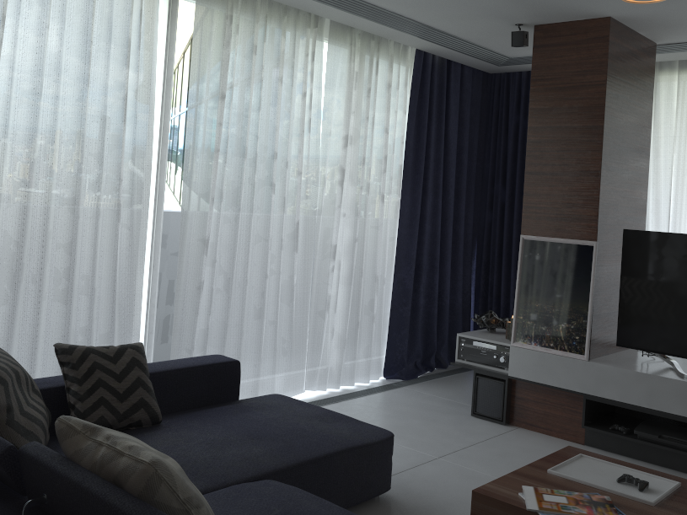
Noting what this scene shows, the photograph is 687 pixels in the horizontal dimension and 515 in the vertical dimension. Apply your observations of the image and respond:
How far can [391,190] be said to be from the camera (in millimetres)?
5625

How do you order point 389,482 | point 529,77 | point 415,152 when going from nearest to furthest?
point 389,482, point 415,152, point 529,77

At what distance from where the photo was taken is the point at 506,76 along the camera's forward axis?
20.8 feet

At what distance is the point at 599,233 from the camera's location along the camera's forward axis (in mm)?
4458

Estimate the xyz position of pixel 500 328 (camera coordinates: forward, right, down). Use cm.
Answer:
(521, 108, 48)

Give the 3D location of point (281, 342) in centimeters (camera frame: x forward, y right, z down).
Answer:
(495, -41, 55)

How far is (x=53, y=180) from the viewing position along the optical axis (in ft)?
12.1

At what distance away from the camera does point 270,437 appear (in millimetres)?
3230

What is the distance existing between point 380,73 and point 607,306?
2.29m

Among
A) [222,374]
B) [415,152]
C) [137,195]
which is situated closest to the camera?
[222,374]

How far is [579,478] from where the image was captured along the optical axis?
9.68 ft

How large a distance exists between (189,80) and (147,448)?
116 inches

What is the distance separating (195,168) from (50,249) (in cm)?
95

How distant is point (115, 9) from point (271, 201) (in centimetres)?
148

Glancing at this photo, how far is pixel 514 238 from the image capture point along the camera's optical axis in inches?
249

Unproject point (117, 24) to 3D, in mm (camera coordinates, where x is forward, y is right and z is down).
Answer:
(3847, -1199, -1235)

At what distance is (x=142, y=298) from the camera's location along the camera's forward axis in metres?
4.28

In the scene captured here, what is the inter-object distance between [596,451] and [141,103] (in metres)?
3.26

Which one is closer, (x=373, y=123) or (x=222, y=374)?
(x=222, y=374)

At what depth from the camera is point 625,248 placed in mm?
4473

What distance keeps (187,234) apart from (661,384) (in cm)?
277

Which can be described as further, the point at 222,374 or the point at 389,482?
the point at 222,374

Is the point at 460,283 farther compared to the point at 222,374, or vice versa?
the point at 460,283
